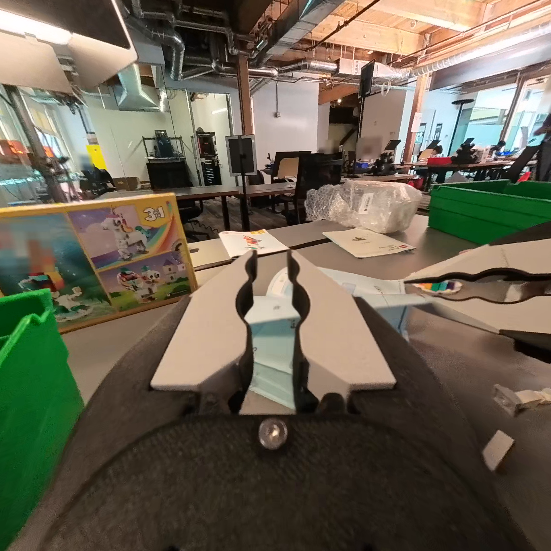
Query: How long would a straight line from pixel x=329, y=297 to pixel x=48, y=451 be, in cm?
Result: Roughly 16.3 centimeters in a straight line.
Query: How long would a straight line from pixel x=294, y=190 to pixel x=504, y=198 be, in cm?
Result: Roughly 209.2 centimeters in a straight line.
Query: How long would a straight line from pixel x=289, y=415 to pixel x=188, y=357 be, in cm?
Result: Roughly 3.5 centimeters in a straight line.
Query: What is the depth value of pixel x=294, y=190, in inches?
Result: Around 92.6 inches.
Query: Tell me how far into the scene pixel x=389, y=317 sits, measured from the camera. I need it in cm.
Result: It's 23.3 centimeters away.
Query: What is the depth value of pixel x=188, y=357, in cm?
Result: The camera is 7.1 centimeters from pixel x=188, y=357.
